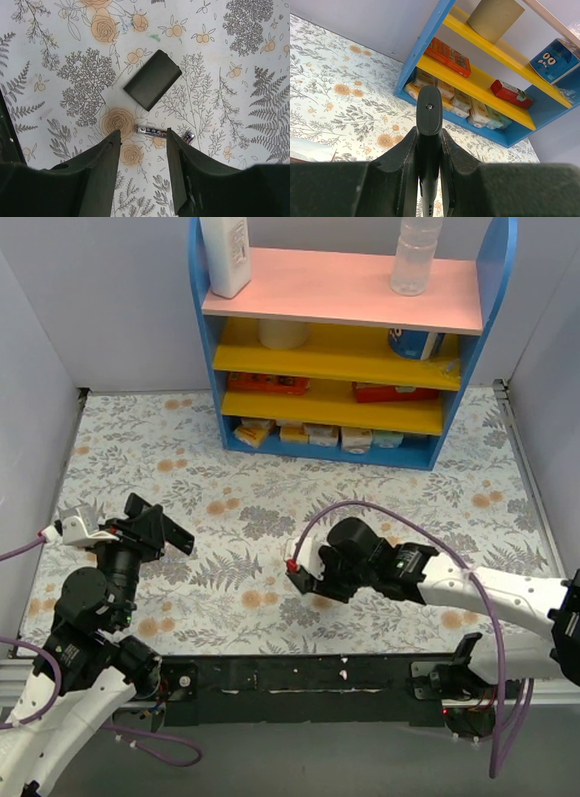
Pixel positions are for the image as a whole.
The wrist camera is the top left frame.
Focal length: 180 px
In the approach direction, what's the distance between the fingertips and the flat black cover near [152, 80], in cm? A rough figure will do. 7cm
